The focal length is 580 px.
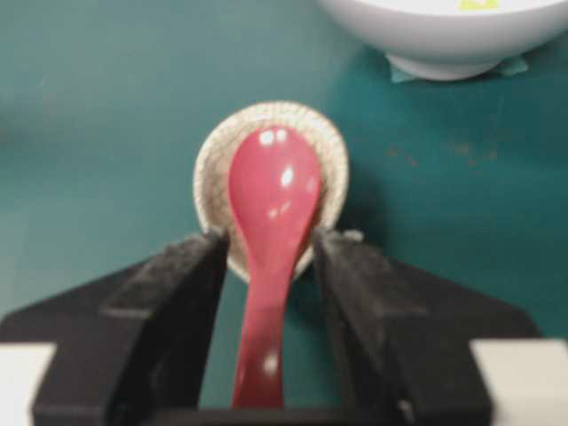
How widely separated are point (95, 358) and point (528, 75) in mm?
269

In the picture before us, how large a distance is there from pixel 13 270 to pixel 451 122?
0.687 ft

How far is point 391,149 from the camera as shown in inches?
10.50

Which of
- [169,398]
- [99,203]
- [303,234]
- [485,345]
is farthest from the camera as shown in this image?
[99,203]

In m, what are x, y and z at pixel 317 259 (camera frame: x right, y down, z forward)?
(0.010, 0.010, 0.150)

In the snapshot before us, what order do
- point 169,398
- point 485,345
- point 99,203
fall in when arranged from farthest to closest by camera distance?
point 99,203 > point 169,398 > point 485,345

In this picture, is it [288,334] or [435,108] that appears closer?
[288,334]

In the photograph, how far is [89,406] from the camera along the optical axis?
76 millimetres

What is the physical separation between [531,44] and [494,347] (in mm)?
189

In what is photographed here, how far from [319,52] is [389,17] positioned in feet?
0.313

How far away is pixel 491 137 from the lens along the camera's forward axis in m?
0.264

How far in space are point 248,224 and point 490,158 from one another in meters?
0.114

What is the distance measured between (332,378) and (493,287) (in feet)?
0.234

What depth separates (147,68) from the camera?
32.3 centimetres

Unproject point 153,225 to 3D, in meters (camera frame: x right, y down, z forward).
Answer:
(-0.056, 0.002, 0.257)

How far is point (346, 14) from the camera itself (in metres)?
0.234

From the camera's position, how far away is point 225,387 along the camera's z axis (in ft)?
0.693

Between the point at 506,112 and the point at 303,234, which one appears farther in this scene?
the point at 506,112

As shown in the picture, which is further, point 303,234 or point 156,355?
point 303,234

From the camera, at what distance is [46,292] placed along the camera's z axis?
243 mm

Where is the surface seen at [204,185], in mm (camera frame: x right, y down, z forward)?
(-31, -15, 236)

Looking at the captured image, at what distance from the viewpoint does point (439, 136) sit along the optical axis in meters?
0.268

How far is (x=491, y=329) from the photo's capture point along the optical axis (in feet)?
0.262
